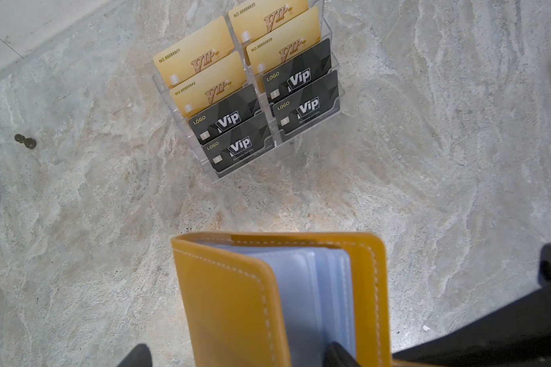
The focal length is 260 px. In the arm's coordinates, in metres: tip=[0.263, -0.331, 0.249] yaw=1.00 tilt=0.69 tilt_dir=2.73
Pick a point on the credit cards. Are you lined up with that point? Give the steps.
Credit cards: at (228, 120)
Going straight down, the gripper lands at: (264, 288)
Gap right in the image ≈ -0.037 m
Gap up in the image ≈ 0.185 m
Image right, in the arm's axes = (cos(yaw), sin(yaw)) = (cos(1.00), sin(1.00)) = (0.540, 0.841)
Image up, in the arm's axes = (-sin(yaw), cos(yaw)) = (-0.841, 0.540)
Move = gap right × image right + gap up × image up = -0.037 × (0.540, 0.841) + 0.185 × (-0.841, 0.540) = (-0.176, 0.069) m
New position = tip + move = (0.263, -0.331) + (-0.176, 0.069) = (0.087, -0.262) m
Length of the move = √((-0.176)² + 0.069²) = 0.189 m
Lined up (within 0.02 m)? 0.189 ≥ 0.02, so no
